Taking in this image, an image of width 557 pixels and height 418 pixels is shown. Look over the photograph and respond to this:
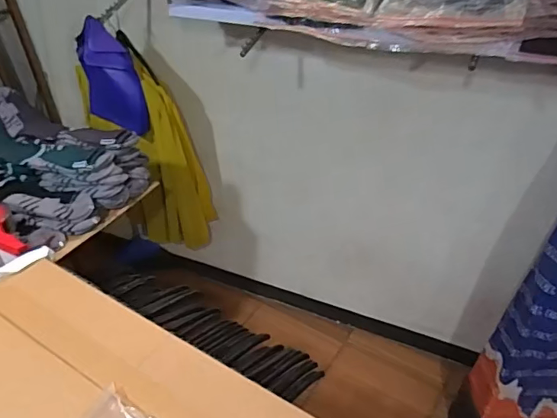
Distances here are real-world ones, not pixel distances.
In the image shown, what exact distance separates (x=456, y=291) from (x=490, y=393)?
0.370 m

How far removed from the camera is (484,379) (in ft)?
4.646

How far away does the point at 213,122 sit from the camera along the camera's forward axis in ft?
5.893

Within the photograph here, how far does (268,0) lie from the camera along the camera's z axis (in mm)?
1199

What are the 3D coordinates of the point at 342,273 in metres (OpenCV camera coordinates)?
(0.247, 0.253, 1.842)

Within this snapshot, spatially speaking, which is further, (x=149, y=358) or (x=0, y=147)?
(x=0, y=147)

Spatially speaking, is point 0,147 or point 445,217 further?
point 445,217

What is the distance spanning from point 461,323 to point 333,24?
1.087m

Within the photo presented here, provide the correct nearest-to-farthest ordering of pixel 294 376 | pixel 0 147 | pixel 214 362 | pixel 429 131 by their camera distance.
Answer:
pixel 214 362
pixel 294 376
pixel 0 147
pixel 429 131

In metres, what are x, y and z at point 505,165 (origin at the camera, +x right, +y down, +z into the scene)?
(0.677, -0.126, 1.435)

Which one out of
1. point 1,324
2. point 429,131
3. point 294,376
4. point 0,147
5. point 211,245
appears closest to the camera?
point 1,324

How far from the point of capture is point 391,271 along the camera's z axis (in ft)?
5.783

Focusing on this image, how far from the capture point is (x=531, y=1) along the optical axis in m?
0.987

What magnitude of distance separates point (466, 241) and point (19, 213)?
1.312 m

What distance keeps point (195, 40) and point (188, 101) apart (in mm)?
229

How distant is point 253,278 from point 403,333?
2.067 ft

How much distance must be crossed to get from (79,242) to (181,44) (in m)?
0.877

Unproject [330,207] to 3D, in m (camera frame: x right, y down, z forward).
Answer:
(0.193, -0.004, 1.793)

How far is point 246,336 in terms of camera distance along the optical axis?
1098 millimetres

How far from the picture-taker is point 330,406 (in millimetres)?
1686

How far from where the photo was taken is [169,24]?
5.561ft

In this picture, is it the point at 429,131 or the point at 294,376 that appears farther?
the point at 429,131

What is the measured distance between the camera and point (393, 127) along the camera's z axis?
1.573 m
